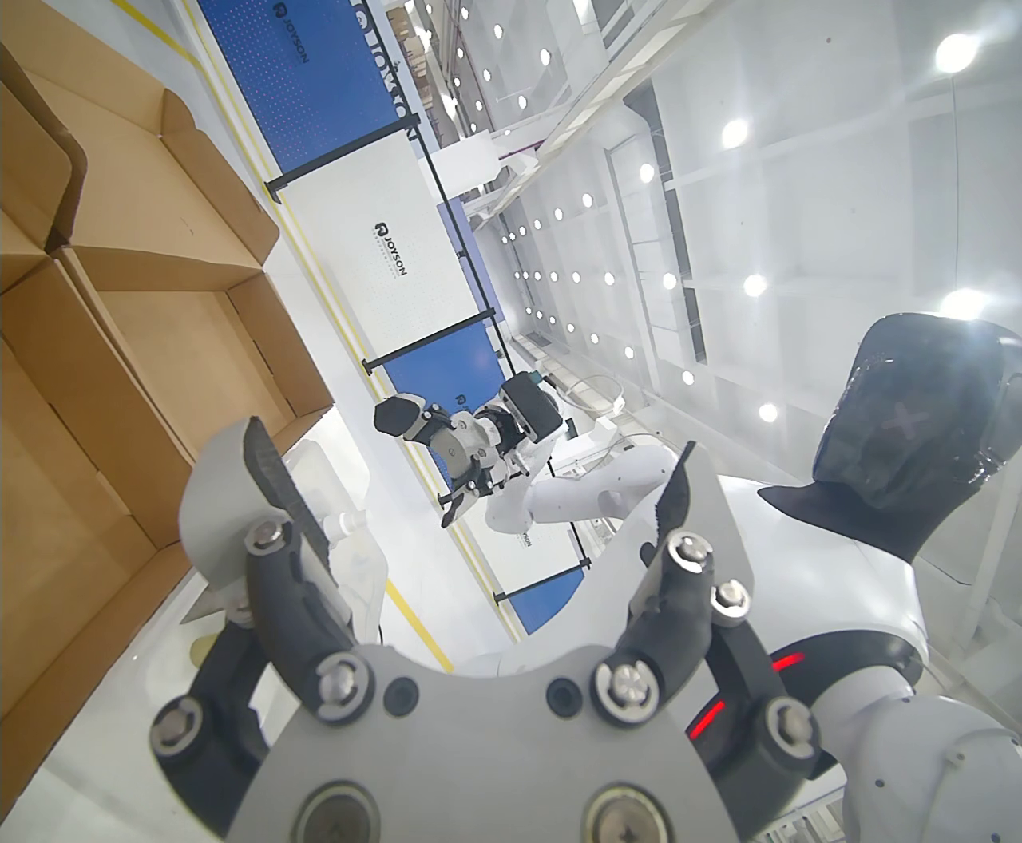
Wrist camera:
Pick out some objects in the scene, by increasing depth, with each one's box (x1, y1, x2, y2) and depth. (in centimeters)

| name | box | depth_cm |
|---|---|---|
| blue barrier panel | [199, 0, 398, 172] | 302.3 |
| white barrier panel | [283, 133, 477, 356] | 338.8 |
| blue barrier panel | [384, 323, 507, 414] | 361.6 |
| white barrier panel | [463, 501, 579, 593] | 400.1 |
| blue barrier panel | [509, 568, 583, 635] | 404.9 |

